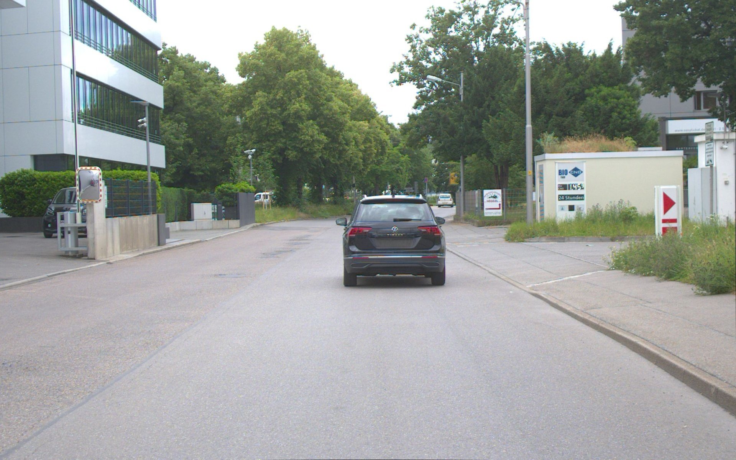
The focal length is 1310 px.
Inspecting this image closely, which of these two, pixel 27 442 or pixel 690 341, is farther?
pixel 690 341

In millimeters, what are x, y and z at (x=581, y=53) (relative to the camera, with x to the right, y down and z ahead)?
(10738, -8488, 65227)

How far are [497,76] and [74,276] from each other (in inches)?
1934

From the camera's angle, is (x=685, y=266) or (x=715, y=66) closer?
(x=685, y=266)

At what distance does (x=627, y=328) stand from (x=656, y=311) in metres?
1.70

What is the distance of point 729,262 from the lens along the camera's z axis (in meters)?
17.0

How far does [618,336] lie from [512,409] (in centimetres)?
466

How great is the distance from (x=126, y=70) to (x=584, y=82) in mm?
22303

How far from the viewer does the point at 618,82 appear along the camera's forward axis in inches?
2508

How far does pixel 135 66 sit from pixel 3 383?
56.4m

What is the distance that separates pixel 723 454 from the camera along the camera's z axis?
7826mm

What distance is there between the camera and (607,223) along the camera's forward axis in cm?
4106

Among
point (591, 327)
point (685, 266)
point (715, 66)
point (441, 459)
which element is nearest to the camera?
point (441, 459)

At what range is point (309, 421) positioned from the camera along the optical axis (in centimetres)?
907

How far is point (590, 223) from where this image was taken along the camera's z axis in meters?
41.5

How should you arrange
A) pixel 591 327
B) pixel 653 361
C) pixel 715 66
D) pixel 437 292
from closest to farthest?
pixel 653 361, pixel 591 327, pixel 437 292, pixel 715 66

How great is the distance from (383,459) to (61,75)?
157 ft

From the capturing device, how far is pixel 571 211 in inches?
1739

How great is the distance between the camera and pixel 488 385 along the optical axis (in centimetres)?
1070

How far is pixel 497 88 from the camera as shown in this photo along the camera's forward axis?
72641 mm

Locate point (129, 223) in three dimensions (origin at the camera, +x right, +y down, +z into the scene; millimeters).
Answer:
(-6726, -63, 37452)

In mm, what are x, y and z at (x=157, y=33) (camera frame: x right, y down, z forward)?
(-11625, -10624, 73329)

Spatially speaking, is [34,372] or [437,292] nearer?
[34,372]
